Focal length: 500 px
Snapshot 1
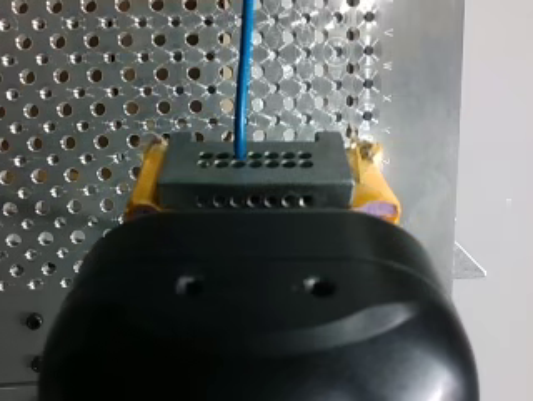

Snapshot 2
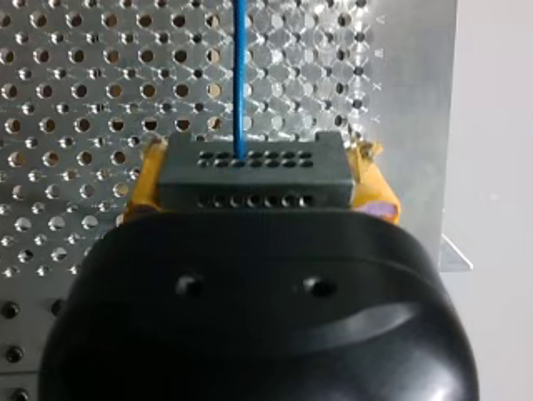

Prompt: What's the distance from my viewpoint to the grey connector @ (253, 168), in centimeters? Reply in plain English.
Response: Roughly 11.5 centimetres.

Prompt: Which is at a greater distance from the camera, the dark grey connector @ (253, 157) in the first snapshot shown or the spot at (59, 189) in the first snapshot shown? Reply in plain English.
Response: The spot at (59, 189) in the first snapshot shown.

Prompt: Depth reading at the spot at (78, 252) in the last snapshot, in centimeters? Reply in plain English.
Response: Its depth is about 31.1 centimetres.

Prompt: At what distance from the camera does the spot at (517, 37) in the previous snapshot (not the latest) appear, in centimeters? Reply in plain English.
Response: Its depth is about 34.9 centimetres.

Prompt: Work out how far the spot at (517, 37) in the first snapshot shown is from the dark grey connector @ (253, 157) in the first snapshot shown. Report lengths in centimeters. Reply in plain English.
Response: I'd say 30.3 centimetres.

